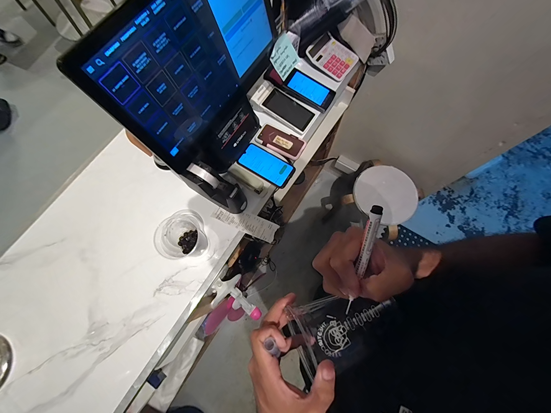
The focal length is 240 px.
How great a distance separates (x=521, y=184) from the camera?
1446mm

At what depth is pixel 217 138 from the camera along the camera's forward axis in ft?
1.868

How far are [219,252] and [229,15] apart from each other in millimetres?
495

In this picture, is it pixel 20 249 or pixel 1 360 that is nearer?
pixel 1 360

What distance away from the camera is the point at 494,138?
0.773 metres

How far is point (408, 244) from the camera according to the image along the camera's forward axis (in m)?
1.359

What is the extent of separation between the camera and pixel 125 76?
325 mm

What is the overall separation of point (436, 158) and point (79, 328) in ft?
4.232

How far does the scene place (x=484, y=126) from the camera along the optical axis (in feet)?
2.510

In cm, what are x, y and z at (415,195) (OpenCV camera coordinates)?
(61.3, -4.6, 104.4)

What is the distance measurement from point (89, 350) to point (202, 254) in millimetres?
319

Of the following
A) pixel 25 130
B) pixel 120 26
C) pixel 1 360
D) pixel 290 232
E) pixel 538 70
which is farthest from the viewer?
pixel 25 130

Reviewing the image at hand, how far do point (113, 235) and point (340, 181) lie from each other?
1235mm

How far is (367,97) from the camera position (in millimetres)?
951

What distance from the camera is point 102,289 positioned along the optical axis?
0.581m

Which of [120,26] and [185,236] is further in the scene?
[185,236]

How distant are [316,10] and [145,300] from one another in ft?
2.806

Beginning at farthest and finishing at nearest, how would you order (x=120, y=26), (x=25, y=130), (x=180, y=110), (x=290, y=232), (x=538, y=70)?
(x=25, y=130), (x=290, y=232), (x=538, y=70), (x=180, y=110), (x=120, y=26)

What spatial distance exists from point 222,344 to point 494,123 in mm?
1448

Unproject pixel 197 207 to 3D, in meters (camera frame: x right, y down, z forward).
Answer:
(-0.210, 0.003, 0.640)

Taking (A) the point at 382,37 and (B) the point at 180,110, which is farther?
(A) the point at 382,37

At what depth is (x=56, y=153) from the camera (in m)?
1.582

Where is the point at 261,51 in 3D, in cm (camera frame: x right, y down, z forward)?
(-3.0, -33.1, 50.9)
